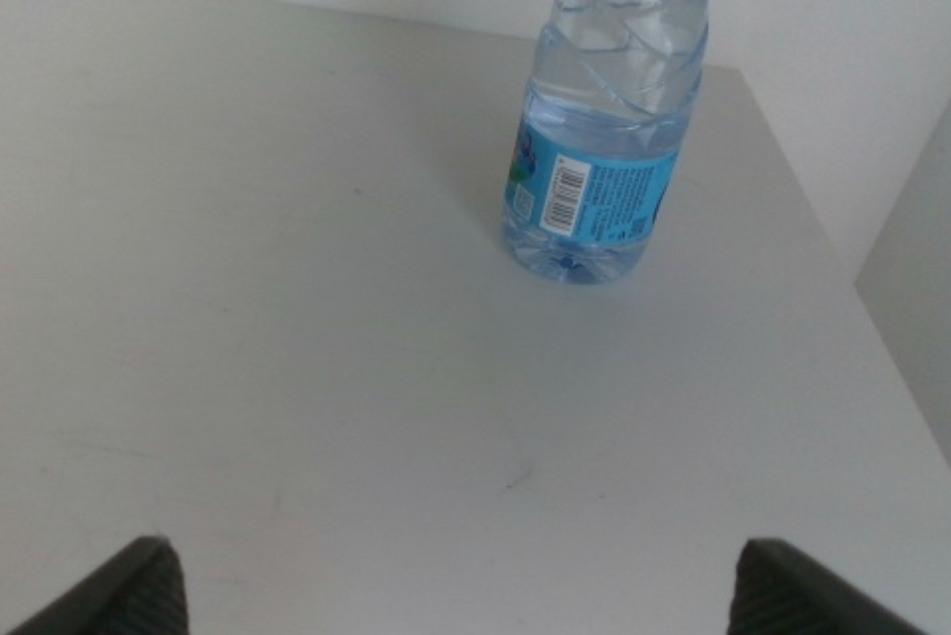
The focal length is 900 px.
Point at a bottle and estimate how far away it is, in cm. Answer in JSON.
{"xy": [611, 88], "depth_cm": 33.5}
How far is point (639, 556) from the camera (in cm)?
28.5
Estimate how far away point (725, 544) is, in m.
0.294
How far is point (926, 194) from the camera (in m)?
0.595
